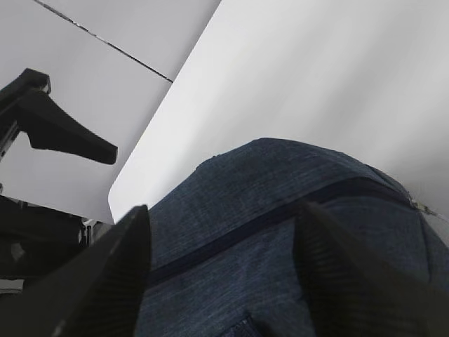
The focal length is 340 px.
Question: Is the lunch bag at (281,183) still farther away than 0.09 metres along the line the tool tip is pointing? True or false?
Answer: False

Question: What's the lateral misalignment of the lunch bag at (281,183) relative to the jaws? Use a full sentence.
Answer: The left/right gap between the gripper fingers and the lunch bag at (281,183) measures 0.034 metres to the right.

